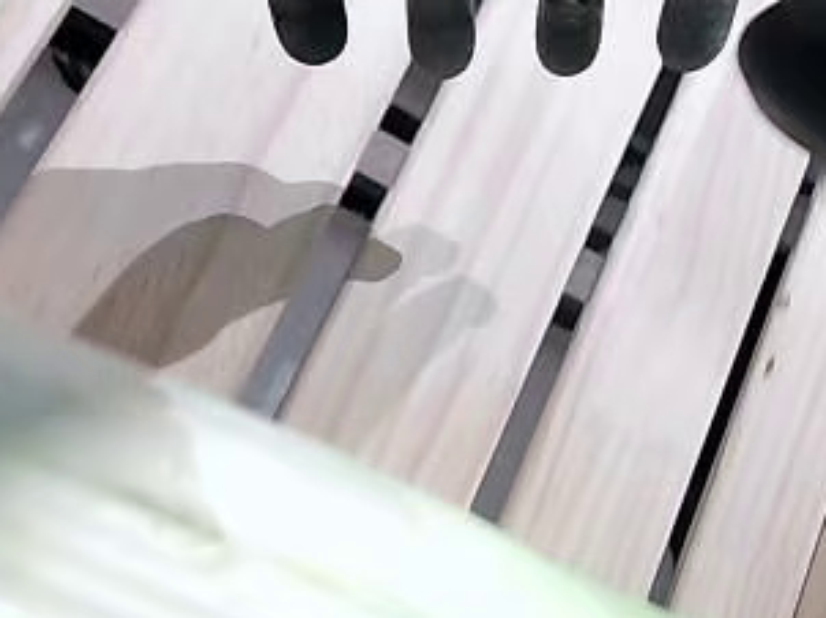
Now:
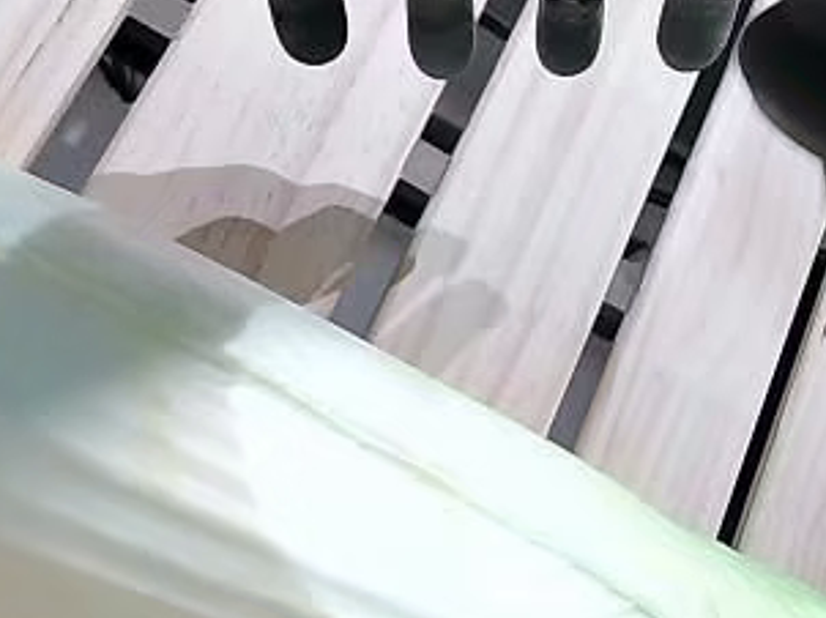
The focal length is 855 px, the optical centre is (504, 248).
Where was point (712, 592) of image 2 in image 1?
out of view
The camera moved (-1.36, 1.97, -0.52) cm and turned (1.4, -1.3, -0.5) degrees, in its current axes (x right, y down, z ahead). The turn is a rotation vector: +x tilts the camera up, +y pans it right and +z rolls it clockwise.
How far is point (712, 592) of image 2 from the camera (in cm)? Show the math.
Same point in image 1: out of view, so can't triangulate
Estimated depth ≈ 16.9 cm
